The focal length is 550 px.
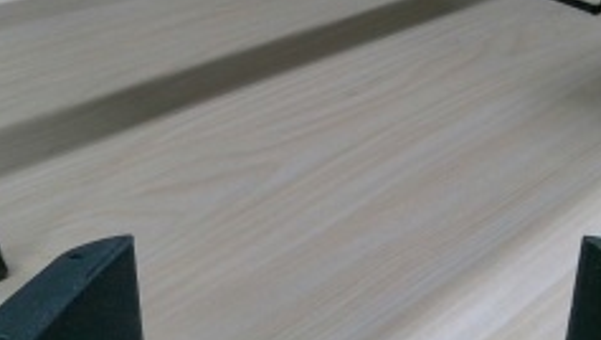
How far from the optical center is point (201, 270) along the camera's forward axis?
24.2 centimetres

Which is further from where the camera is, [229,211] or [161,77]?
[161,77]

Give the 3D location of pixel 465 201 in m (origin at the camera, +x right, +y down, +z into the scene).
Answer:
(0.084, 0.017, 0.279)

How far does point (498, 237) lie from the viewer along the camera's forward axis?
0.852 ft

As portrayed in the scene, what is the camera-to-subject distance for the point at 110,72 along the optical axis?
0.369m

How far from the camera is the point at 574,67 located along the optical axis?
1.269 feet

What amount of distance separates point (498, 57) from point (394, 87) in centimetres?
9.0

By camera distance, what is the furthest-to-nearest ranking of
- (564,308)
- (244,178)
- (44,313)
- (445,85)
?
1. (445,85)
2. (244,178)
3. (564,308)
4. (44,313)

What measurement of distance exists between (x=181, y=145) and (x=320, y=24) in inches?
6.81

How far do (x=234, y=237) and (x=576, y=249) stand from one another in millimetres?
161

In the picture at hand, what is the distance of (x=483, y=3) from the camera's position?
18.28 inches

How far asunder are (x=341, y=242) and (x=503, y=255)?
7.5 cm

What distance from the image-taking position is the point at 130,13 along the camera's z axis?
17.19 inches

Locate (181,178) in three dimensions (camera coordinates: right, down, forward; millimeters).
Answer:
(-62, 5, 289)

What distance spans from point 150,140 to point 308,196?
98 millimetres

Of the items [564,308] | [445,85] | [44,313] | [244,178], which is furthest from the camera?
[445,85]

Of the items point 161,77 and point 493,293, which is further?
point 161,77

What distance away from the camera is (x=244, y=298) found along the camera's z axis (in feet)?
0.756

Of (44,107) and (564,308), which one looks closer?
(564,308)

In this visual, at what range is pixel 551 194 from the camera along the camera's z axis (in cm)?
28.5

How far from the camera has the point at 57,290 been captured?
77 millimetres

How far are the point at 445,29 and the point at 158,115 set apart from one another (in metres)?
0.228

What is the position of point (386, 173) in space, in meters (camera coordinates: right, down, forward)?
(0.046, 0.003, 0.295)
